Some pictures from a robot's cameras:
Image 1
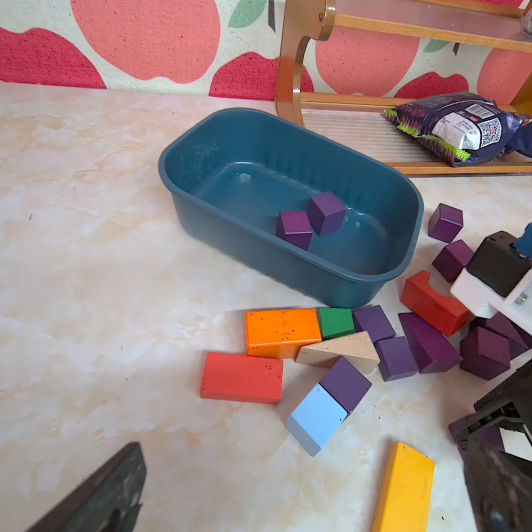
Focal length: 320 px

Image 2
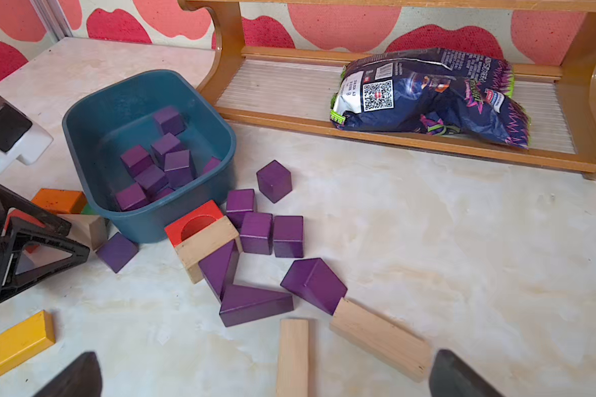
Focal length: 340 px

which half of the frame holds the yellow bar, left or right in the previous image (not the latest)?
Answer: right
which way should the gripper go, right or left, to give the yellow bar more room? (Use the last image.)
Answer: right
